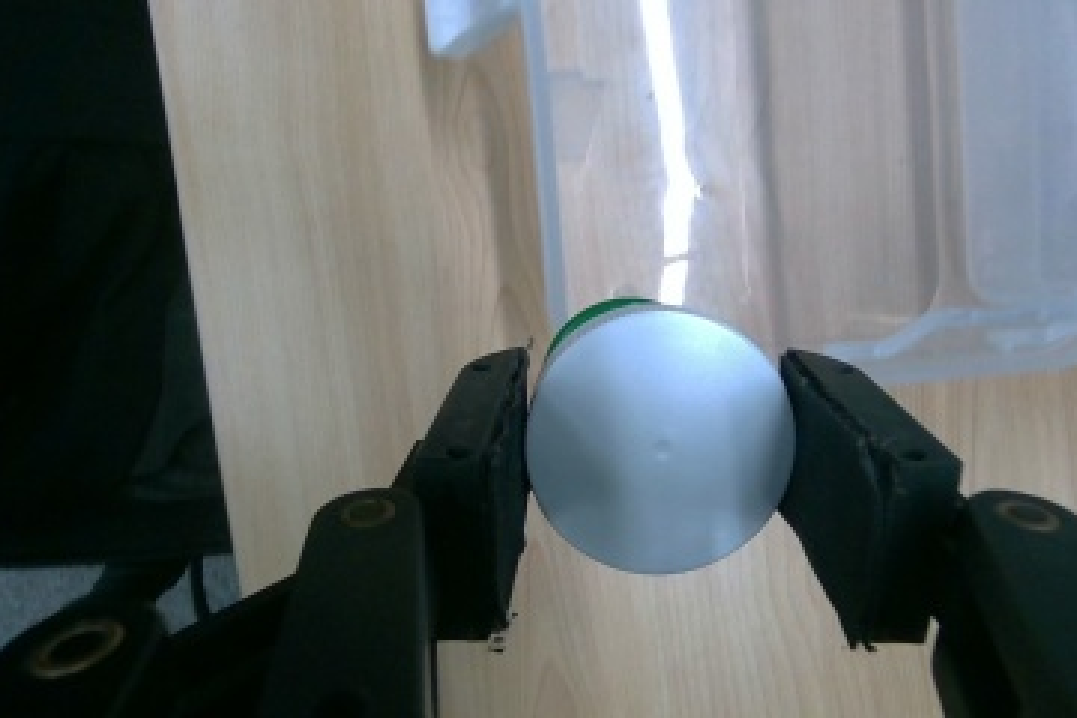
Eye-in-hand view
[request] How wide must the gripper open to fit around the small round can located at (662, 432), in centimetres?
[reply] I'd estimate 3.8 centimetres.
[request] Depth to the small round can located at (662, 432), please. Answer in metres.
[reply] Its depth is about 0.090 metres.
